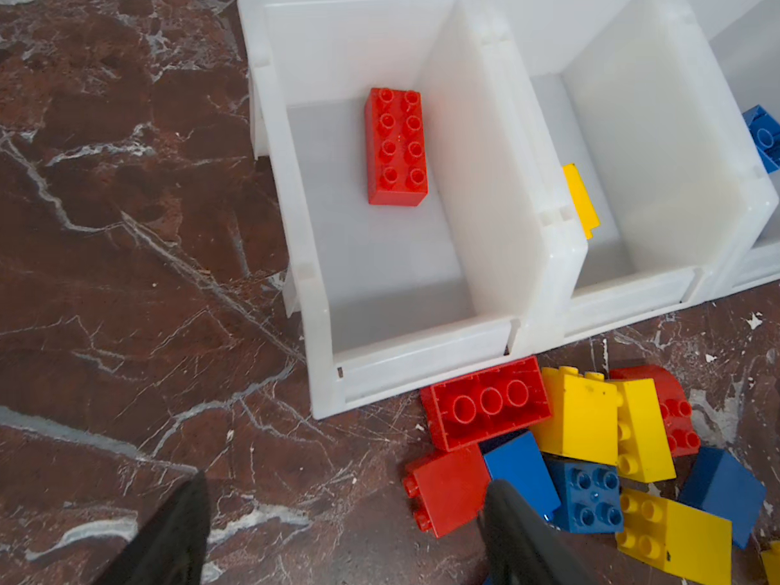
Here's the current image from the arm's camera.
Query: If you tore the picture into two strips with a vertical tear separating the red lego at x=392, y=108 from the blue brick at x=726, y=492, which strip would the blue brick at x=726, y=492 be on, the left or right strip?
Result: right
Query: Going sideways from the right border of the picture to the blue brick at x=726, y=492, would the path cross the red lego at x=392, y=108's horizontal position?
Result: no
